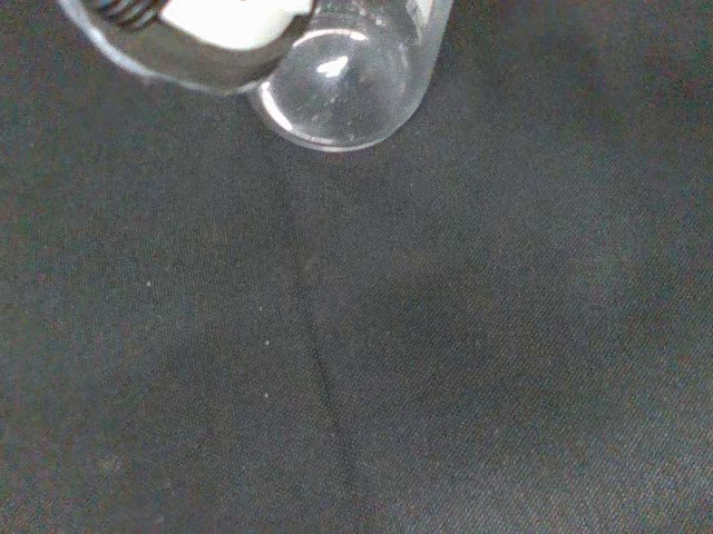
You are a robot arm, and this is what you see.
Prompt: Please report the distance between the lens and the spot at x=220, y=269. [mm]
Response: 169 mm, roughly.

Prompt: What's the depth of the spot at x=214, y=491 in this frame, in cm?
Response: Roughly 15.0 cm.

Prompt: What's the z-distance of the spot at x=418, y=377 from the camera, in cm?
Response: Its depth is about 16.0 cm.

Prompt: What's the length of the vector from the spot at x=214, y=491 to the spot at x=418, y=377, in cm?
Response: approx 5.2 cm

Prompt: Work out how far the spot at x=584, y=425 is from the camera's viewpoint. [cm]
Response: 15.6 cm from the camera.

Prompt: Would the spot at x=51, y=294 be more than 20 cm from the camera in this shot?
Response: no

